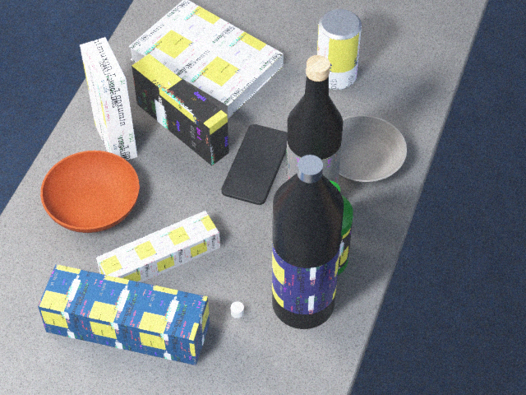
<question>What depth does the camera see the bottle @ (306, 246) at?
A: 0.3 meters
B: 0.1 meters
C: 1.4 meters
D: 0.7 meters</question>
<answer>C: 1.4 meters</answer>
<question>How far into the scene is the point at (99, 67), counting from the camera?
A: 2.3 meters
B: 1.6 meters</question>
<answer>B: 1.6 meters</answer>
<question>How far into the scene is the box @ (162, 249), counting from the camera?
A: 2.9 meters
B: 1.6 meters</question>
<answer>B: 1.6 meters</answer>
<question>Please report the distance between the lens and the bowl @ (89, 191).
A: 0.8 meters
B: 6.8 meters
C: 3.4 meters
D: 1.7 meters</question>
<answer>D: 1.7 meters</answer>
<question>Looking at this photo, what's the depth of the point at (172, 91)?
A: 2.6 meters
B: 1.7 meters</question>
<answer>B: 1.7 meters</answer>
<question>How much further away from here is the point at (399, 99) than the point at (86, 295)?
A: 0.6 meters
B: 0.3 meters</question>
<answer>B: 0.3 meters</answer>
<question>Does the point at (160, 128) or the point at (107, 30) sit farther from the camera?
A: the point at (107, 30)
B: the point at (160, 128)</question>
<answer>A: the point at (107, 30)</answer>
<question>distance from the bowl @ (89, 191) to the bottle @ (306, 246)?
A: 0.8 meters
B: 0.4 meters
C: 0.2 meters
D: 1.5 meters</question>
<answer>B: 0.4 meters</answer>
